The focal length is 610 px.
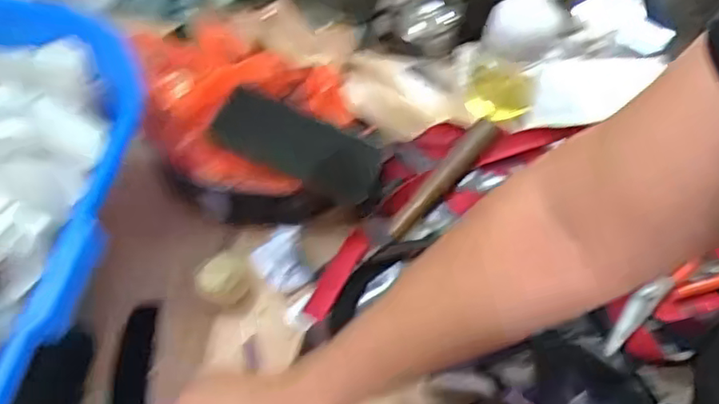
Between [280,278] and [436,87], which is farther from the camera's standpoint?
[436,87]

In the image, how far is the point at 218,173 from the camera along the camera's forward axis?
0.57 metres

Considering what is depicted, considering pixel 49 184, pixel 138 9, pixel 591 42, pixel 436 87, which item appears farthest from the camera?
pixel 138 9

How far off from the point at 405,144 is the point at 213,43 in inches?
8.74

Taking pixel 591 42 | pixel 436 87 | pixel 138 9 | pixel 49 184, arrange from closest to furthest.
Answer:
pixel 49 184 < pixel 436 87 < pixel 591 42 < pixel 138 9

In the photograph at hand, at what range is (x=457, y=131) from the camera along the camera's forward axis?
24.83 inches

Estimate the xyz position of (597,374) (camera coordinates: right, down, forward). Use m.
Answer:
(0.189, 0.136, 0.490)

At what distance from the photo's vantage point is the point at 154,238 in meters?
0.62

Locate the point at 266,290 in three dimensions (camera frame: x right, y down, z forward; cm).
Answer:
(-9.0, 8.5, 59.1)

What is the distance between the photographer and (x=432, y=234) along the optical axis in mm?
579

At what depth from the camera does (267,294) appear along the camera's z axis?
59.2cm

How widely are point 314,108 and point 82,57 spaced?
221 mm

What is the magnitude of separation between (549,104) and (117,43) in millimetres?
446

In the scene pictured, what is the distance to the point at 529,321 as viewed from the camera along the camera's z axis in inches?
14.74

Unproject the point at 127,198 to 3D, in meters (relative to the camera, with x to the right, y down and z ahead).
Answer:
(-0.225, -0.003, 0.589)

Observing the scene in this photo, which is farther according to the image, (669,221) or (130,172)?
(130,172)

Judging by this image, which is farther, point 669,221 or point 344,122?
point 344,122

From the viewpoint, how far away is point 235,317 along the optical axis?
579 millimetres

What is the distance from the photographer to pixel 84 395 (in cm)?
54.3

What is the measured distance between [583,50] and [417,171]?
55.4 cm

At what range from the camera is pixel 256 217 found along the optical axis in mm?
634

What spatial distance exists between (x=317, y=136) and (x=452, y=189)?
0.458ft

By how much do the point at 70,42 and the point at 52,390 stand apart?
1.037 ft
